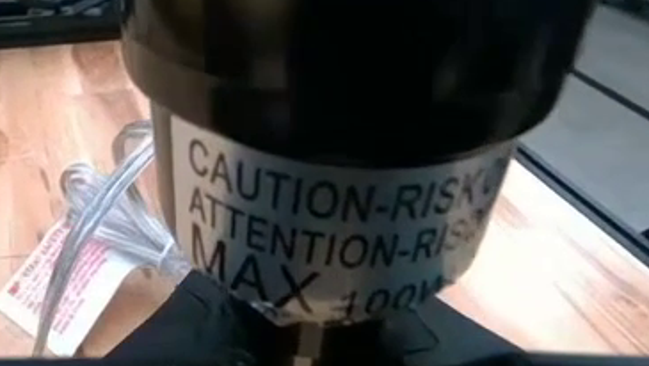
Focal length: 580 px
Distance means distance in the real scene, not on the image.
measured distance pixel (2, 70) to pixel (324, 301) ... 0.38 meters
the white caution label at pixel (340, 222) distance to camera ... 0.06 meters
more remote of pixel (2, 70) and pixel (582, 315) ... pixel (2, 70)
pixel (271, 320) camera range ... 0.07 meters
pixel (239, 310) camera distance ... 0.07 meters
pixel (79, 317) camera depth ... 0.23 meters
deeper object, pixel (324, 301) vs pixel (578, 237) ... pixel (578, 237)
